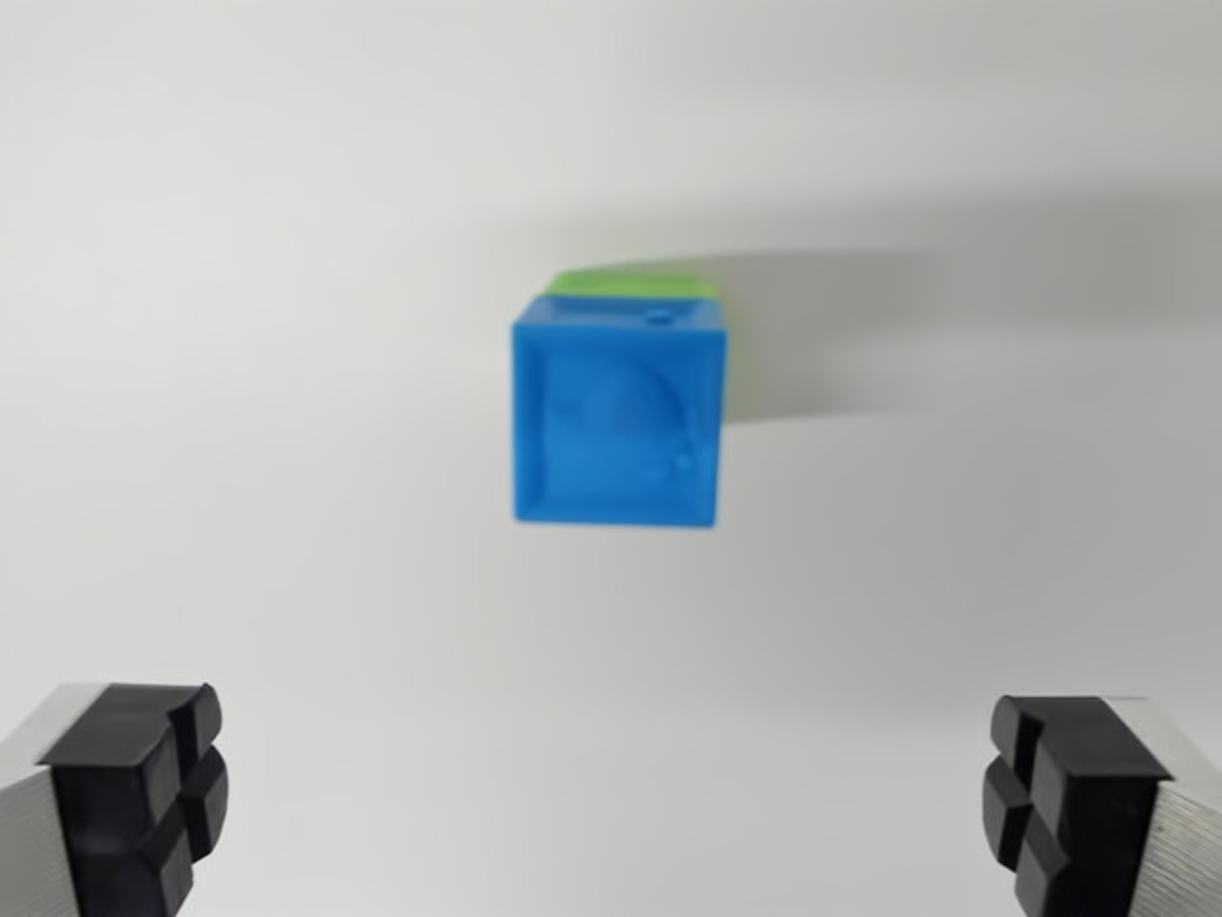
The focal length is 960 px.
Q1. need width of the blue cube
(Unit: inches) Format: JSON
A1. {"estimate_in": 2.1}

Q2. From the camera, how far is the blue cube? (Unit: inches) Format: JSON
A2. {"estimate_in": 9.6}

